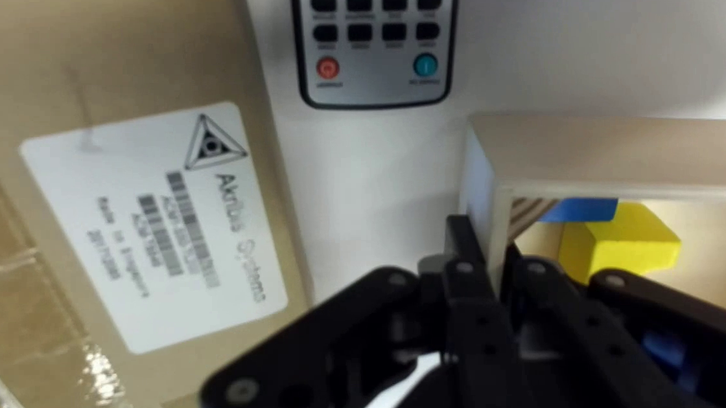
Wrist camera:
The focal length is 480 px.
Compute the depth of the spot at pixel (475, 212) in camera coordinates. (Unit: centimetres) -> It's about 15.3 centimetres away.
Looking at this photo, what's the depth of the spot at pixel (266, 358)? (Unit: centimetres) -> I'd say 9.3 centimetres.
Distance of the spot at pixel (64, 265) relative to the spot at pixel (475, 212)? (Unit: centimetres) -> approx 12.0 centimetres
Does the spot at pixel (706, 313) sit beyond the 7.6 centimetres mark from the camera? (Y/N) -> Y
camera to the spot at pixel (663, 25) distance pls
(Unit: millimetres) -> Estimated at 172 millimetres.
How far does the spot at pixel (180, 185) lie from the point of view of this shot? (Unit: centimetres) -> That's 13.2 centimetres.
